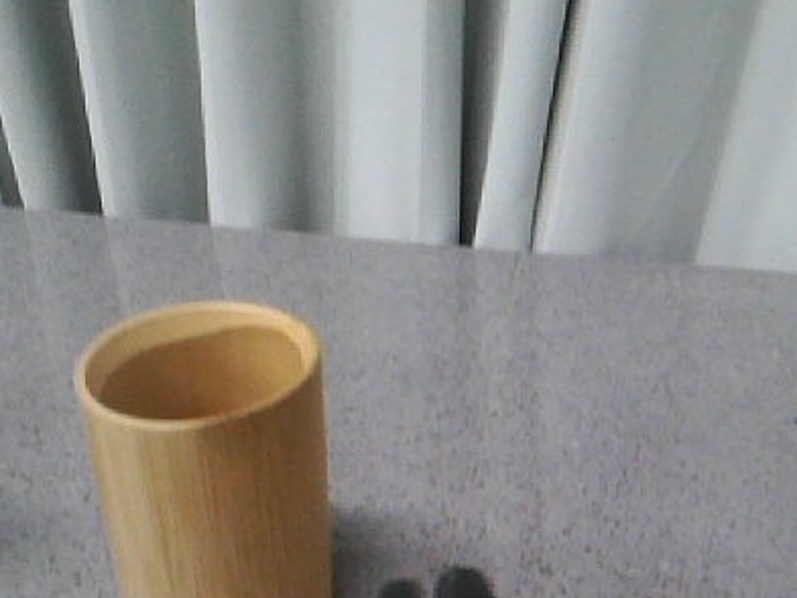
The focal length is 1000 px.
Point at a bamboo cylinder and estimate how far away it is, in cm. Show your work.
Pixel: (210, 497)
Edges: (102, 507), (328, 495)
Apparent size = √((328 − 102)² + (507 − 495)²) = 226 px
True size ≈ 7.6 cm
Depth = focal length × true size ÷ apparent size = 1000 × 7.6 ÷ 226 = 33.6 cm
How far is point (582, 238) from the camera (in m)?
0.70
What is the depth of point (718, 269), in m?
0.69
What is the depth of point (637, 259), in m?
0.72
